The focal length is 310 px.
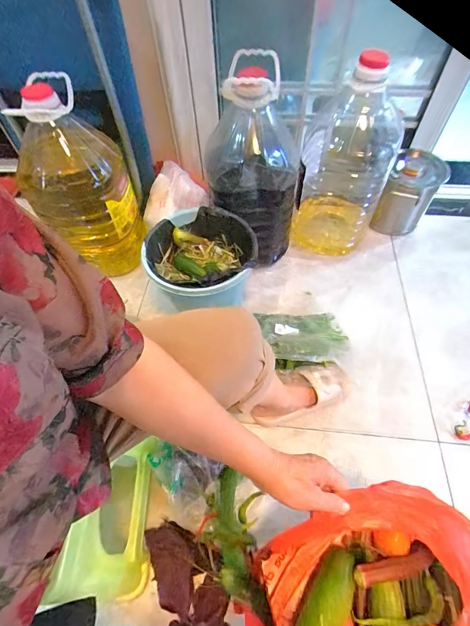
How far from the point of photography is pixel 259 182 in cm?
77.9

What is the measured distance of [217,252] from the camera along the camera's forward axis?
819mm

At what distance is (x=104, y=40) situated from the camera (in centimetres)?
78.9

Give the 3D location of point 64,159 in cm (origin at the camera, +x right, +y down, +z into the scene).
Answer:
(-42.4, -38.0, 78.2)

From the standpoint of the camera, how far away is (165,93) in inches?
40.96

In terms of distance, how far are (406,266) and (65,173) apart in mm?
1015

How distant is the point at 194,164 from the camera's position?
1.14 m

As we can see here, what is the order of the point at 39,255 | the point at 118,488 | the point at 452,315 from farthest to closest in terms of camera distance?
the point at 452,315 > the point at 118,488 > the point at 39,255

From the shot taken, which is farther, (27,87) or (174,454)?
(27,87)

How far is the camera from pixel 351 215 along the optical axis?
968 mm

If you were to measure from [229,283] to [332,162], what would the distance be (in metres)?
0.52

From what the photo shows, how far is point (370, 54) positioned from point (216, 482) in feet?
3.03

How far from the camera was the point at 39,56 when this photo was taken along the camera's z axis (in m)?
0.85

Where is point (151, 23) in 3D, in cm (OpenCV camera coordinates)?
(-25.2, -87.5, 95.1)

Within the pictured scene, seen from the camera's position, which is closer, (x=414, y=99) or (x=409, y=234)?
(x=414, y=99)

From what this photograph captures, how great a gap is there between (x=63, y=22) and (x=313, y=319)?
0.98 meters

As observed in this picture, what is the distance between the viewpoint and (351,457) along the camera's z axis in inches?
28.76

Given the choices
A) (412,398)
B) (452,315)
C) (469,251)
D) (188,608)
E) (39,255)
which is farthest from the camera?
(469,251)

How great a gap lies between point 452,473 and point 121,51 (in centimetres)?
129.6

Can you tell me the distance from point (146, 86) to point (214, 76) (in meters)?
0.24

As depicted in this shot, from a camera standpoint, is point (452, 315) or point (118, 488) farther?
point (452, 315)

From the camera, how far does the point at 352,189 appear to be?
942mm

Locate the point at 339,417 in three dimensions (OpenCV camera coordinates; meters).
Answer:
(0.254, 0.256, 0.769)
